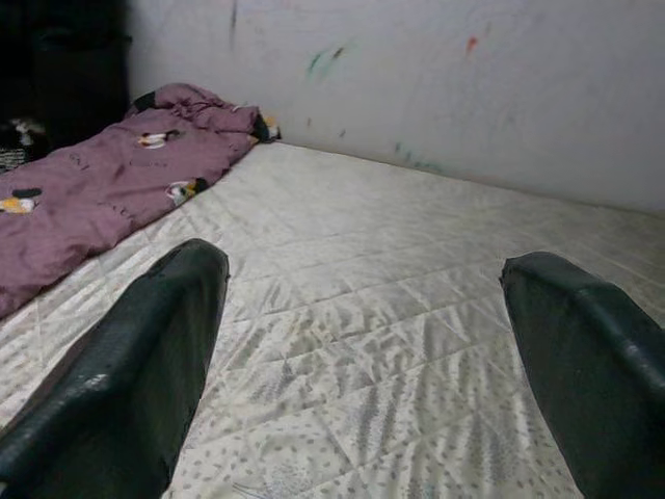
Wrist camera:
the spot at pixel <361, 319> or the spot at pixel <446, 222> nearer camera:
the spot at pixel <361, 319>
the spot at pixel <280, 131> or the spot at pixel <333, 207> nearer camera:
the spot at pixel <333, 207>
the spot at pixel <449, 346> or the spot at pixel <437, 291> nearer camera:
the spot at pixel <449, 346>
